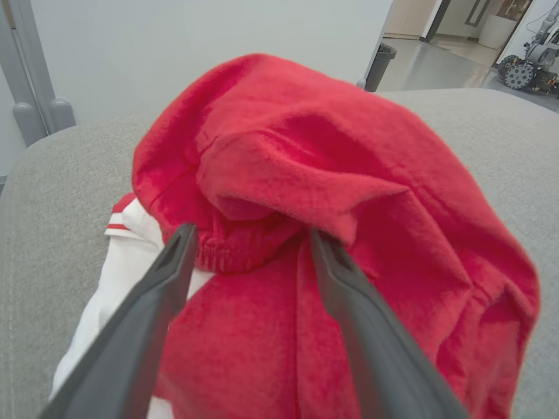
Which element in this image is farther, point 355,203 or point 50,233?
point 50,233

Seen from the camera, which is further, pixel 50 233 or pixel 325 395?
pixel 50 233

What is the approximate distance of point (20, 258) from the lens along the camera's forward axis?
0.181 metres

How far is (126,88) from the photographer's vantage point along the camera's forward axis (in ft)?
1.974

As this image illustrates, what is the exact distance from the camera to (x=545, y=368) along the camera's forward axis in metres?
0.184

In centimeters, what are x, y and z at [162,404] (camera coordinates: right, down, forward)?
(-5.1, 8.6, 11.8)

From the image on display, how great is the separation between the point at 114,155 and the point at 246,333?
0.225 metres

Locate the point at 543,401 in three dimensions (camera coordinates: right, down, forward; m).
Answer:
(0.148, 0.108, 0.169)

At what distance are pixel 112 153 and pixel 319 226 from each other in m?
0.245

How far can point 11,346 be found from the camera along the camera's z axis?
0.476 ft

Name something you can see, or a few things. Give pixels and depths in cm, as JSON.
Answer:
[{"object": "clothing", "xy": [314, 192], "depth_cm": 9.1}]

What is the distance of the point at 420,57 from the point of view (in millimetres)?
2959

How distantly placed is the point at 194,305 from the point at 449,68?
3373mm

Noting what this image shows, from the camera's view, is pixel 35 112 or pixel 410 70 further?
pixel 410 70

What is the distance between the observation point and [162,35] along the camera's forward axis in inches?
22.81

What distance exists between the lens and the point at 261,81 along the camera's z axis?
0.116m

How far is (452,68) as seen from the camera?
9.292 feet

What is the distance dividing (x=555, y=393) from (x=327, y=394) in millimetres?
167
